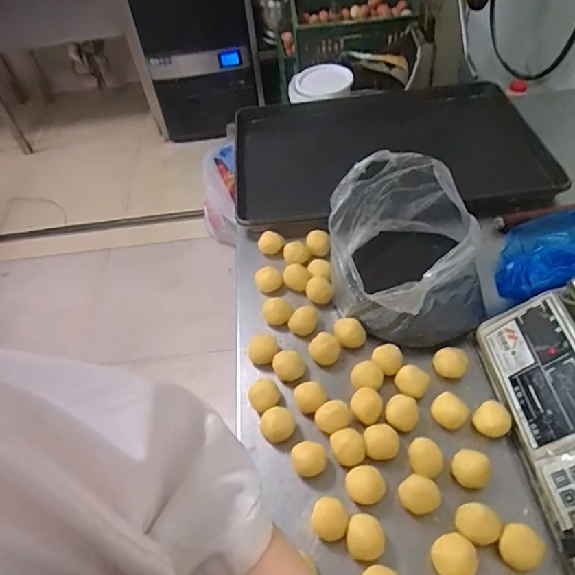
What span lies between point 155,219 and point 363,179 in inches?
60.93

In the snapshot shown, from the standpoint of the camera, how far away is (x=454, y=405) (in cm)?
59.9

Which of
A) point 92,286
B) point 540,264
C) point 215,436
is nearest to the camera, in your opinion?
point 215,436

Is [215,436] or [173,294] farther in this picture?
[173,294]

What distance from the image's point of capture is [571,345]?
56.2 centimetres

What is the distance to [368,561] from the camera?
51.1 centimetres

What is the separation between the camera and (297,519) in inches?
21.86

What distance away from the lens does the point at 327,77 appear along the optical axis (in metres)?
1.499

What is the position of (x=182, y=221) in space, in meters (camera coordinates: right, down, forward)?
(-0.459, -0.286, 2.087)

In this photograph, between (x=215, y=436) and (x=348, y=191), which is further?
(x=348, y=191)

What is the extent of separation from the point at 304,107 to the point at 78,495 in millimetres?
1020

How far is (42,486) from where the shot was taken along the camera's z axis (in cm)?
21.3

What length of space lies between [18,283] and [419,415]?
6.039ft

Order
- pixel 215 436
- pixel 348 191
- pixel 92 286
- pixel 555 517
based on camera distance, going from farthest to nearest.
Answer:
pixel 92 286 → pixel 348 191 → pixel 555 517 → pixel 215 436

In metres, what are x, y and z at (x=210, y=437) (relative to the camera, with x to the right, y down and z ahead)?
(-0.051, 0.101, 0.321)

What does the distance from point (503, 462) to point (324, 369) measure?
0.249 metres

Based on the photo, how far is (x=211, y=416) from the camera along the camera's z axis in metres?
0.332

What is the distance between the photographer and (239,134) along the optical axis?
1.153m

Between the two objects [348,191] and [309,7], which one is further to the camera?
[309,7]

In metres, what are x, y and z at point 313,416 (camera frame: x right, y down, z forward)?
(0.034, 0.170, 0.628)

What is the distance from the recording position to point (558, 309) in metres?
0.594

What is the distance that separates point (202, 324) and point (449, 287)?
1.177 m

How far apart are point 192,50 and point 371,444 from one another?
200.7cm
